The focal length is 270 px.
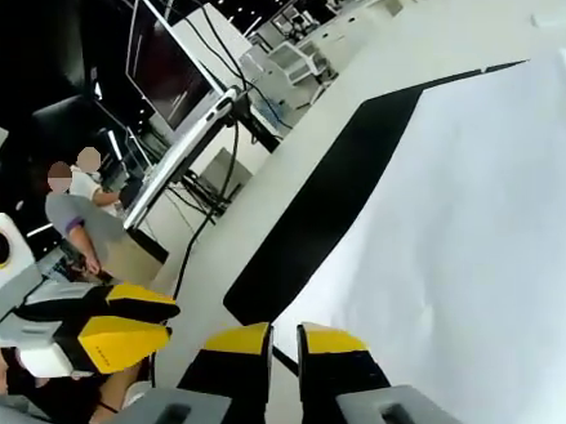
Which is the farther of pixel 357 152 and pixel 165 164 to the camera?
pixel 165 164

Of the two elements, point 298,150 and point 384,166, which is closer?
point 384,166

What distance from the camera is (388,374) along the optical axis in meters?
0.106

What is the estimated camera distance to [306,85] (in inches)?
119.26

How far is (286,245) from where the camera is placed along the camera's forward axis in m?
0.253

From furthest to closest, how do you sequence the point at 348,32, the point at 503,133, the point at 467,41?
1. the point at 348,32
2. the point at 467,41
3. the point at 503,133

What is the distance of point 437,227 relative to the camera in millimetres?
143

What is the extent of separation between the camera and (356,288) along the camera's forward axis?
0.160 m

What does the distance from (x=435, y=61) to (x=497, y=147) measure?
0.231 m

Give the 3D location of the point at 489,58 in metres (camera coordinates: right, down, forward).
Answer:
(0.233, -0.171, 0.202)

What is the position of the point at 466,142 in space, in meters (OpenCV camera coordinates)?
(0.136, -0.051, 0.164)

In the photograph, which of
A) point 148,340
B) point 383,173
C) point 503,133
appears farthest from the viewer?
point 383,173

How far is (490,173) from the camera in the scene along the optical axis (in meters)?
0.132

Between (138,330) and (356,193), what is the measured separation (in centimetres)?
19.4

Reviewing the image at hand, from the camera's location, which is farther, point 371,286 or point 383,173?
point 383,173

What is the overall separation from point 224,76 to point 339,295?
14.186 ft

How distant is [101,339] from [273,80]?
143.85 inches

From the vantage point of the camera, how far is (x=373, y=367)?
0.243 ft

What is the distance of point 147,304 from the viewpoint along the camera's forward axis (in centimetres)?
14.0

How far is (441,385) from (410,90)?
0.310 meters

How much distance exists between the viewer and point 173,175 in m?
0.385

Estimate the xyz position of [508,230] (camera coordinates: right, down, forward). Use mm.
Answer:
(114, 10, 102)

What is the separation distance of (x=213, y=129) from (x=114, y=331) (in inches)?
14.58
